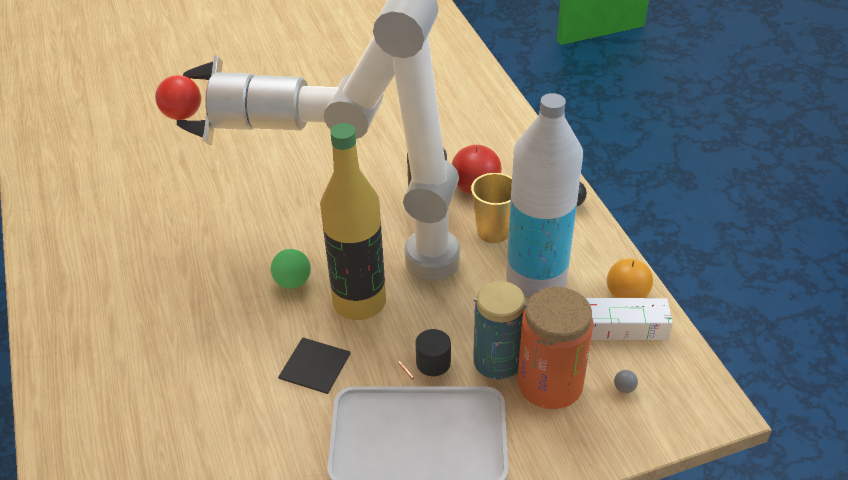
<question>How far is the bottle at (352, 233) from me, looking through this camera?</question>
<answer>1.21 metres.</answer>
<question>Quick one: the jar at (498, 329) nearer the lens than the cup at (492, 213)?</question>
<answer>Yes.</answer>
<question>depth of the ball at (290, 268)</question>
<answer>1.33 metres.</answer>
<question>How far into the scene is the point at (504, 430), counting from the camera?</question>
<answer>1.17 metres.</answer>
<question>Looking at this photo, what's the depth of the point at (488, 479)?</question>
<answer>1.13 metres.</answer>
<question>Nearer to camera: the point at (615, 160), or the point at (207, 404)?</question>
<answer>The point at (207, 404).</answer>
